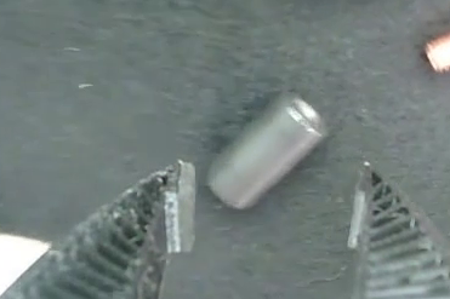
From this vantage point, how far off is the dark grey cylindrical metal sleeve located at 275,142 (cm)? 17.2 cm
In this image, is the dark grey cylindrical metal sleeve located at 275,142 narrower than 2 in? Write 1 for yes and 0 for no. 1
